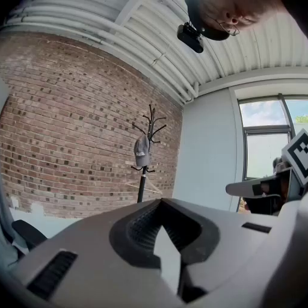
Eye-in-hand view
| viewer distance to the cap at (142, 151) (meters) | 0.86 |
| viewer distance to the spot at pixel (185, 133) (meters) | 1.95 |
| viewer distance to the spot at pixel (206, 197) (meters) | 1.35 |
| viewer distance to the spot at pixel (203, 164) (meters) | 1.52 |
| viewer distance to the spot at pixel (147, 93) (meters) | 1.44 |
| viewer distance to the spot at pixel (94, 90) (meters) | 0.92 |
